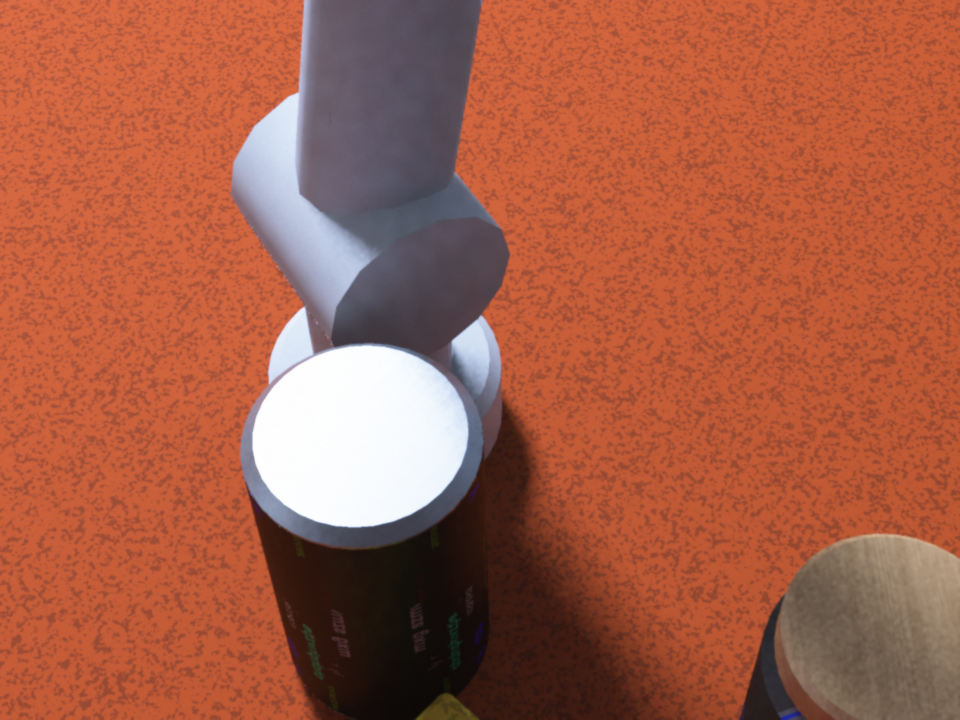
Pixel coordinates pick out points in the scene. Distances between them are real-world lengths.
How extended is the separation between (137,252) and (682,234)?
215mm

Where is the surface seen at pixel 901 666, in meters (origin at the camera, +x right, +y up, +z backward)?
(0.100, -0.073, -0.379)

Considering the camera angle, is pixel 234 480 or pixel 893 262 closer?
pixel 234 480

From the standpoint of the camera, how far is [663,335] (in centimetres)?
59.9

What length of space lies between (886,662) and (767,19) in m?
0.39

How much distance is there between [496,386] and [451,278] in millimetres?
80

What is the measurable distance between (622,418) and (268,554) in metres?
0.17

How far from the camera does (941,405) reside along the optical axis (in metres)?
0.58

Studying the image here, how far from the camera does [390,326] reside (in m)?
0.48

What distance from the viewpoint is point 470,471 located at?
0.42 metres

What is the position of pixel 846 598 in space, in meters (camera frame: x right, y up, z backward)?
(0.090, -0.058, -0.390)

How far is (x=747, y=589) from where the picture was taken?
53.6cm

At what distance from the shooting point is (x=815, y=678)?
37.8 centimetres

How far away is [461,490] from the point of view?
422mm

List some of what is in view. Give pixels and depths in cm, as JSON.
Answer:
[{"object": "can", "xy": [373, 526], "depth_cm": 41.3}]

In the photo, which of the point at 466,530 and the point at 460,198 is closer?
the point at 466,530

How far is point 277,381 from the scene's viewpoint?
0.44 meters

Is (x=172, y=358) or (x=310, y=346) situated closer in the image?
(x=310, y=346)
